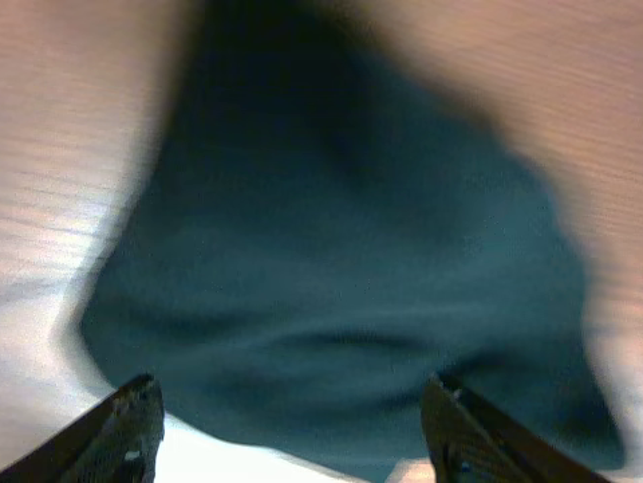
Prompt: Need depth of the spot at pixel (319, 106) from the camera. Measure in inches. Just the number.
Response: 7.8

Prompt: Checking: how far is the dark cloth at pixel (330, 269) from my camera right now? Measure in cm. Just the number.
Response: 21.1

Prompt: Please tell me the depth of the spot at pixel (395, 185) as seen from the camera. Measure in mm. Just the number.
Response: 217

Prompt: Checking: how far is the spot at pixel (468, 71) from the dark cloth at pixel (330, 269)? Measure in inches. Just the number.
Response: 4.6

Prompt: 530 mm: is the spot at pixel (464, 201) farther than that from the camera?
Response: No

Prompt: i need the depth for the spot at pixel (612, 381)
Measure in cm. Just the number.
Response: 29.0

